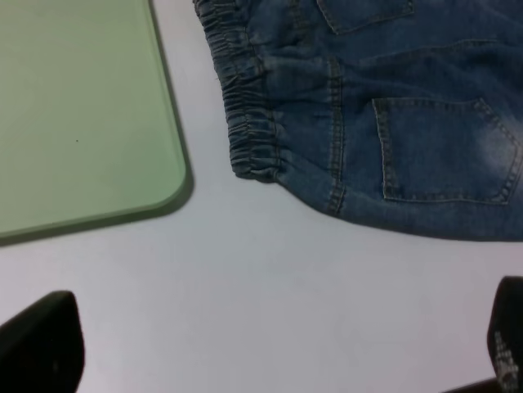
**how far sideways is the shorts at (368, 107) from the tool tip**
Best guess: 9.4 cm to the right.

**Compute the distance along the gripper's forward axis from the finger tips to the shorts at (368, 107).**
35.8 cm more.

